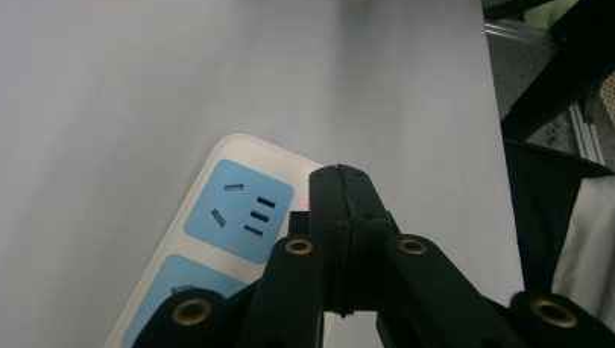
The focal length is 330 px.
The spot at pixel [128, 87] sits 17.3 cm from the camera.
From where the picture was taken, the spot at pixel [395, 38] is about 21.5 cm away.
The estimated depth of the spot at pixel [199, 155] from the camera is 16.6 cm.
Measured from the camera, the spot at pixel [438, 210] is 17.6 cm away.
